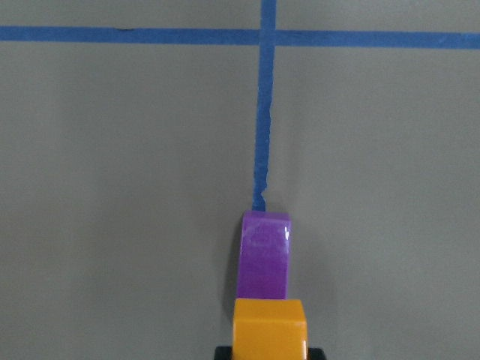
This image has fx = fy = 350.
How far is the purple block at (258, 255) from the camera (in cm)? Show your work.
Real size ≈ 3.0 cm
Edge pixels: (239, 254), (288, 257)
Size in pixels = √((288 − 239)² + (257 − 254)²) = 49 px
Depth = focal length × real size ÷ size in pixels = 350 × 3.0 ÷ 49 = 21.4 cm
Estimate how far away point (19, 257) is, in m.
0.260
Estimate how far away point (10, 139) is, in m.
0.249
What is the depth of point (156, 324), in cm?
25.8
